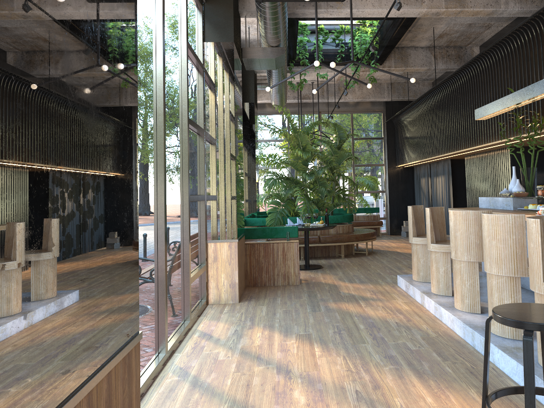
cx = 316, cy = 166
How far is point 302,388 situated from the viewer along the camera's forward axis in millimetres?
3211

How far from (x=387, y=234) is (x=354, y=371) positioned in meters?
10.9

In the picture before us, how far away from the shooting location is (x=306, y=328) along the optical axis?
465 cm

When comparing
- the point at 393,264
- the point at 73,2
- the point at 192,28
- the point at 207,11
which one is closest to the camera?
the point at 73,2

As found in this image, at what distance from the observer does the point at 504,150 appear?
8309 millimetres

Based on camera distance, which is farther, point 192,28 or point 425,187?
point 425,187

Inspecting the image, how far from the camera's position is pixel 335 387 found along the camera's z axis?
3221 millimetres

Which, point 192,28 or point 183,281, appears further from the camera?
point 192,28

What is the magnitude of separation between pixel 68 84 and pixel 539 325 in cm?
215

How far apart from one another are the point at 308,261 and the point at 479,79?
4328 mm

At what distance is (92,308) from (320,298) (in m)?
4.69

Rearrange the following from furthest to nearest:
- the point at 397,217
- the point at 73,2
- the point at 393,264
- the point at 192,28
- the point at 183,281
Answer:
the point at 397,217, the point at 393,264, the point at 192,28, the point at 183,281, the point at 73,2

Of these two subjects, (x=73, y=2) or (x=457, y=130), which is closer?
(x=73, y=2)

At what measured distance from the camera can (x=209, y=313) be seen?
17.6ft

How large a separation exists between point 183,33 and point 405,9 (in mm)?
3472

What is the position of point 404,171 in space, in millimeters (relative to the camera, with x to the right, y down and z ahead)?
(2634, 168, 14187)

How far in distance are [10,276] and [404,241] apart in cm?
1174

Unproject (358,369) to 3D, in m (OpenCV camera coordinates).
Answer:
(0.32, 1.52, 3.53)

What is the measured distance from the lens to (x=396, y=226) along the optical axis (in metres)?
14.1

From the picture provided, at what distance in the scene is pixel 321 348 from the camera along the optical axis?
4034 mm

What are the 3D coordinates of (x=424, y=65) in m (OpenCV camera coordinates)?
(2.34, -2.19, 10.28)

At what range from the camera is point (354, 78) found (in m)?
5.77

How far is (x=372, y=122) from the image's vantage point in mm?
14449
